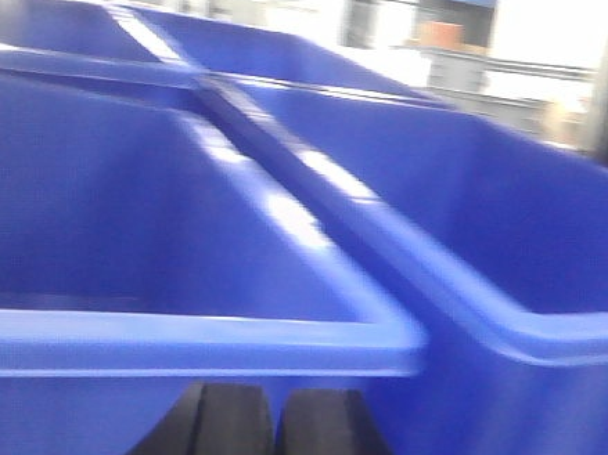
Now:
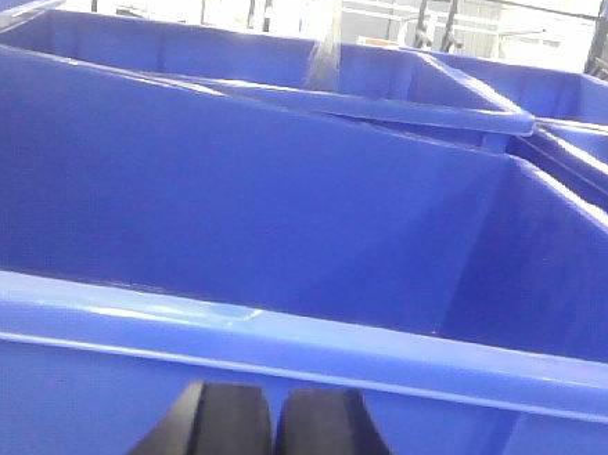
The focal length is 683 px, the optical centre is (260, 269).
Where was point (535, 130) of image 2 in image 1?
[204, 84]
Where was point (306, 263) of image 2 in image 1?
out of view
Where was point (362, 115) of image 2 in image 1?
[10, 67]
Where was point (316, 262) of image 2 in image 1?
out of view
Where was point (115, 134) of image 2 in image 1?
out of view
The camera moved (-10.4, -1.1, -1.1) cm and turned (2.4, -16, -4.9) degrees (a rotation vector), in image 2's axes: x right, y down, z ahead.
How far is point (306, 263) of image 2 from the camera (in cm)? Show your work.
Same point in image 1: out of view, so can't triangulate
Estimated depth ~ 55.7 cm
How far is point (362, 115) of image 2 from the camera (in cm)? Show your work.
Same point in image 1: (10, 67)
Lens distortion: small
With the camera's turn undone = (10, 67) rotated by (-2.4, 16, 4.9) degrees = (228, 97)
Parallax in x = 228 - 362 = -134 px
Pixels from centre = 228 - 260 = -32 px
Depth = (focal length * move right - pixels from centre * move ahead) / parallax = (683 * (-10.4) - (-32) * (-1.1)) / (-134) = (-7103.2 - 35.2) / (-134) = -7138.4 / (-134) = 53.3 cm
